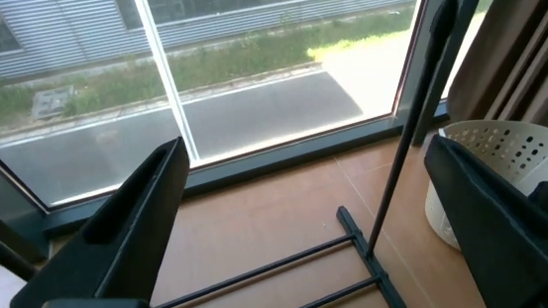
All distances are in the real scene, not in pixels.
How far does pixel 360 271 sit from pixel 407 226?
0.154 meters

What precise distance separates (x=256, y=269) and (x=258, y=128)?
424 mm

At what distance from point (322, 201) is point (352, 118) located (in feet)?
1.107

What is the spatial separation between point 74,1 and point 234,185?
49.8cm

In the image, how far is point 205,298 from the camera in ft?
2.056

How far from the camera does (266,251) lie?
2.265ft

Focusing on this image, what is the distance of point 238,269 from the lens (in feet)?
2.171

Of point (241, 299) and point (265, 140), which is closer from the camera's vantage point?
point (241, 299)

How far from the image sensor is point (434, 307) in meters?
0.569

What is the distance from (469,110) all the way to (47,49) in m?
1.030

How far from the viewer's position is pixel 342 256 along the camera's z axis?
0.671 meters

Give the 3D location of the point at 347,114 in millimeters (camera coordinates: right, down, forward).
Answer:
(226, -120, 982)

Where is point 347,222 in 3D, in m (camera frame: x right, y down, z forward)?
(0.165, 0.153, 0.712)

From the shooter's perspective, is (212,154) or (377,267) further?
(212,154)

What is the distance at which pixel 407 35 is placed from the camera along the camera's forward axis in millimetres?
884

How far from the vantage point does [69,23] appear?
2.030ft

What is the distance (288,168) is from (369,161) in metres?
0.222

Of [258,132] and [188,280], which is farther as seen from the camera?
[258,132]

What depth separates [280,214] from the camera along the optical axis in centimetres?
75.9

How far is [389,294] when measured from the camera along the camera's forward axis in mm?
579

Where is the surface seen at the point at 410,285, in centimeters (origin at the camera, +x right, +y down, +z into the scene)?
(26.1, 25.1, 59.7)
